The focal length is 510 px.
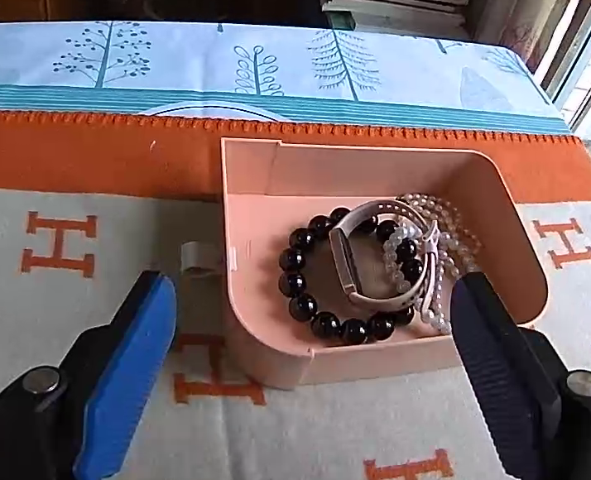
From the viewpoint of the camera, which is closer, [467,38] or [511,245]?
[511,245]

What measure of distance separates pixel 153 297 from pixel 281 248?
193 millimetres

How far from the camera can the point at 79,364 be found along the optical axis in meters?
0.089

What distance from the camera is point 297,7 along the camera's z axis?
105.9 cm

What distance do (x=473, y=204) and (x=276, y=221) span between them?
0.132 m

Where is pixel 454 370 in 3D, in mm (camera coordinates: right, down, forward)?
(89, 77, 274)

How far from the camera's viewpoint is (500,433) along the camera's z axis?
0.277 ft

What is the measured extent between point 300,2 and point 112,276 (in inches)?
37.65

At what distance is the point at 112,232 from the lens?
0.291 metres

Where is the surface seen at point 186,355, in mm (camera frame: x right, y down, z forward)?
(-56, 61, 257)

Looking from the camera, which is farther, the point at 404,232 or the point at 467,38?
the point at 467,38

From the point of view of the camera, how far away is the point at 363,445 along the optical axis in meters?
0.243

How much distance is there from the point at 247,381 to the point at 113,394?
173 mm

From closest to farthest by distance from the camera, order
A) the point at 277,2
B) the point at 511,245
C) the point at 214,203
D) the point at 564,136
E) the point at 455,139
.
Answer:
1. the point at 511,245
2. the point at 214,203
3. the point at 455,139
4. the point at 564,136
5. the point at 277,2

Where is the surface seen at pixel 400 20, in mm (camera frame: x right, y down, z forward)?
(182, -375, 807)

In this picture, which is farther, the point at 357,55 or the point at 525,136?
the point at 357,55

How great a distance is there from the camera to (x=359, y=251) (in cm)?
30.7

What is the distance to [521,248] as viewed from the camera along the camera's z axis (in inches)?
11.21

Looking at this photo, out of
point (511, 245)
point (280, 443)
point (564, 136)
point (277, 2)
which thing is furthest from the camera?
point (277, 2)

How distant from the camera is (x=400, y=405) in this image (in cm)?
25.8

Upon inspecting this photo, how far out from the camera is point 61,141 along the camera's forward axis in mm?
323

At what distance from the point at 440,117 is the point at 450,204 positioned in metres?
0.104

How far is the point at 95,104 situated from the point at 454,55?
0.347 m
